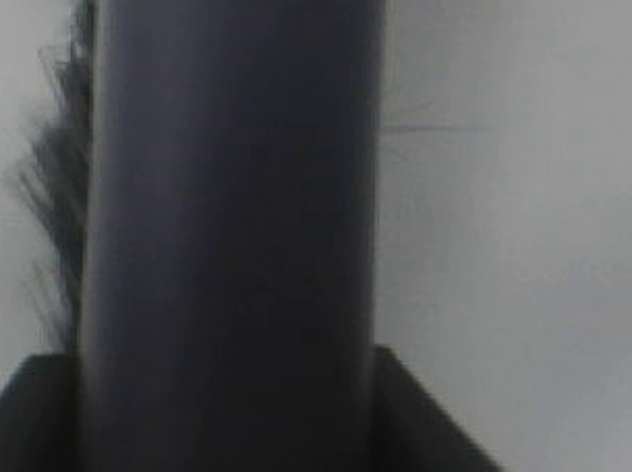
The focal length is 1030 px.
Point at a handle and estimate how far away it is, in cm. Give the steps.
Location: (233, 112)
Edge pixels: (93, 189), (374, 199)
Size in pixels = sqrt((374 - 93)^2 + (199 - 189)^2) = 281 px
Actual size ≈ 3.0 cm
Depth = focal length * actual size / size in pixels = 1030 * 3.0 / 281 = 11.0 cm
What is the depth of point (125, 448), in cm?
10.0
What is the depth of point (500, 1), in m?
0.196
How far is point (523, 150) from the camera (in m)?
0.201
